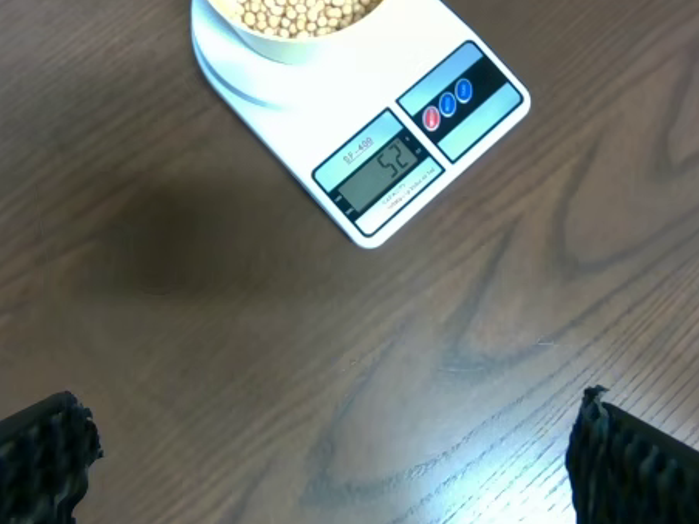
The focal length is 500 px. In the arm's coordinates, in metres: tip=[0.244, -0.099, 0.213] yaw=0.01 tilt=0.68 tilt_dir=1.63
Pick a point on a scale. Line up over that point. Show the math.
Scale: at (378, 118)
Spot straight below the gripper: (345, 385)
Offset right in the image ≈ 0.021 m
Offset up in the image ≈ 0.167 m
Image right, in the arm's axes = (cos(yaw), sin(yaw)) = (cos(0.01), sin(0.01)) = (1.000, 0.010)
Image up, in the arm's axes = (-sin(yaw), cos(yaw)) = (-0.010, 1.000)
Move = offset right × image right + offset up × image up = 0.021 × (1.000, 0.010) + 0.167 × (-0.010, 1.000) = (0.019, 0.167) m
New position = tip + move = (0.244, -0.099) + (0.019, 0.167) = (0.263, 0.068) m
Distance to move = √(0.019² + 0.167²) = 0.168 m
Lined up to begin with (within 0.02 m)? 0.168 ≥ 0.02, so no
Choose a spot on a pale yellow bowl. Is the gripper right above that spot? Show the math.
Pale yellow bowl: at (285, 50)
Spot straight below the gripper: (345, 385)
Offset right in the image ≈ -0.033 m
Offset up in the image ≈ 0.184 m
Image right, in the arm's axes = (cos(yaw), sin(yaw)) = (cos(0.01), sin(0.01)) = (1.000, 0.010)
Image up, in the arm's axes = (-sin(yaw), cos(yaw)) = (-0.010, 1.000)
Move = offset right × image right + offset up × image up = -0.033 × (1.000, 0.010) + 0.184 × (-0.010, 1.000) = (-0.035, 0.184) m
New position = tip + move = (0.244, -0.099) + (-0.035, 0.184) = (0.209, 0.085) m
Distance to move = √((-0.035)² + 0.184²) = 0.187 m
Lined up (within 0.02 m)? 0.187 ≥ 0.02, so no
